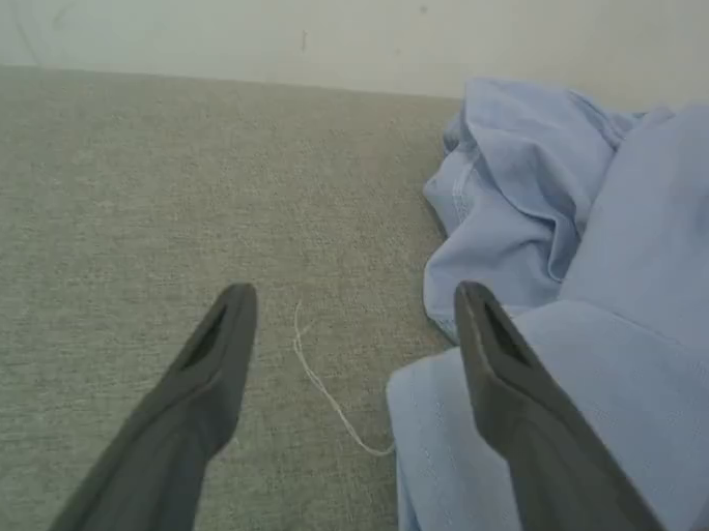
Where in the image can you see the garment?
(648, 298)

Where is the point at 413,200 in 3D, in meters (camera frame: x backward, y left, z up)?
(-0.275, -0.032, 0.035)

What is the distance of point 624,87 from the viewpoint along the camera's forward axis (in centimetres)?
68.2

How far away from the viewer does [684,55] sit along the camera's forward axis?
0.67 meters

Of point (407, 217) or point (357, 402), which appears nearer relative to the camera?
point (357, 402)

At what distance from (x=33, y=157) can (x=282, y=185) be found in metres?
0.12

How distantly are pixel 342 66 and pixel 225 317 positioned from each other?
0.53m

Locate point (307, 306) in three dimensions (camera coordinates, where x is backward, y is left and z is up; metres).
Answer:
(-0.209, 0.019, -0.016)

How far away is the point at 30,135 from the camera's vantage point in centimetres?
26.0

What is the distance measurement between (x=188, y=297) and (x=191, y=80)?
0.641ft

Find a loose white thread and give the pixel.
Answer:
[330,392]

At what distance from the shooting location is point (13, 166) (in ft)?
0.79

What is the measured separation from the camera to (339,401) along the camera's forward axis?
0.19m

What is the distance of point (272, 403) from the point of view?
181 millimetres

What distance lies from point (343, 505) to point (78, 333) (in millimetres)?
108

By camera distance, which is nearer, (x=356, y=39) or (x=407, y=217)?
(x=407, y=217)

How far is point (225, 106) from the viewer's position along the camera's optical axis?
12.40 inches

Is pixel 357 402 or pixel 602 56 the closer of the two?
pixel 357 402

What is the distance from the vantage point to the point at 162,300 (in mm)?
199
